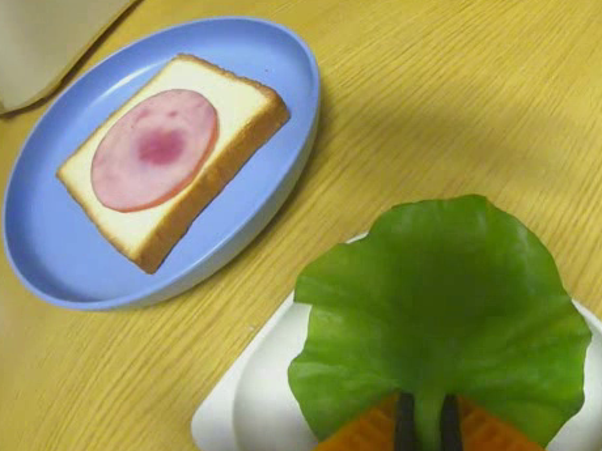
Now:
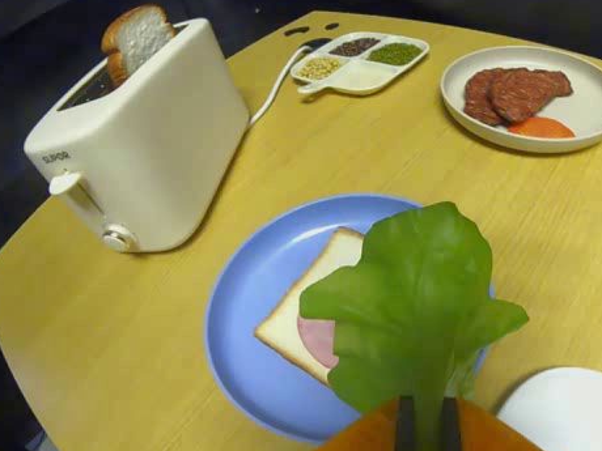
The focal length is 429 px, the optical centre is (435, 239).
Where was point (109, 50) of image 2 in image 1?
out of view
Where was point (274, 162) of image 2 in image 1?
[157, 19]
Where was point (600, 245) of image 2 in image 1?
[509, 85]
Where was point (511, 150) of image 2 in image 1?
out of view
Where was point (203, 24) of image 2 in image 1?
out of view
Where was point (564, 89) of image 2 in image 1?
out of view
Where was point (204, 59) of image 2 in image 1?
out of view
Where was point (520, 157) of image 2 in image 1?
out of view
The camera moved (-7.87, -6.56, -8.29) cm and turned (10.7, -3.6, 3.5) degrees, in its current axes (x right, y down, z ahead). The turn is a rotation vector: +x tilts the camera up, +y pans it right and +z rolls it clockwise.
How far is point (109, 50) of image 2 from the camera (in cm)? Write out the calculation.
In image 1: out of view, so can't triangulate
Depth ≈ 24.3 cm
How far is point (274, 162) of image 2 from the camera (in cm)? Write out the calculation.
In image 1: (157, 19)
Lens distortion: too large to triangulate
Depth ≈ 41.1 cm
